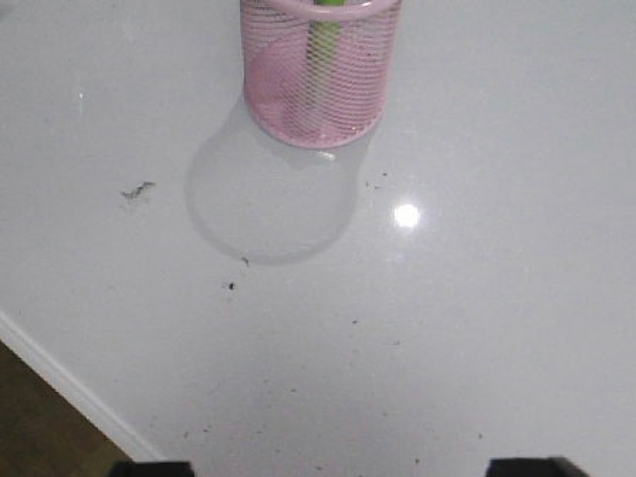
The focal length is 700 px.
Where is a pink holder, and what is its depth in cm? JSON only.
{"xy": [315, 57], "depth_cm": 32.6}
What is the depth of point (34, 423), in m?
1.025
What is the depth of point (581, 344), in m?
0.357
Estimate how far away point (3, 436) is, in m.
1.021
